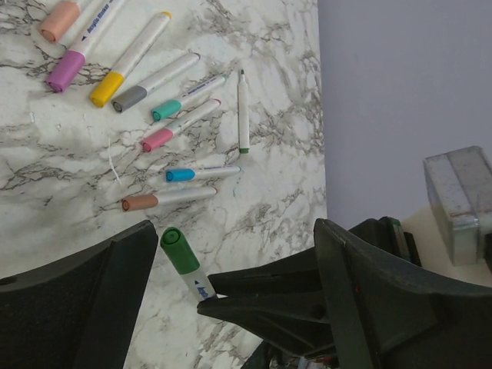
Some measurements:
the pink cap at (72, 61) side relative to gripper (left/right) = Left
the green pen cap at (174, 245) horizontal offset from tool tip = 0.030 m to the left
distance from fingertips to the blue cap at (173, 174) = 0.164 m
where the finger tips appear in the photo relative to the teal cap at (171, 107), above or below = Below
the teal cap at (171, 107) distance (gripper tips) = 0.185 m
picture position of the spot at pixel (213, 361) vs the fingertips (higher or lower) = Lower
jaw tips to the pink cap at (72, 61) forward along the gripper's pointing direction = 0.122 m
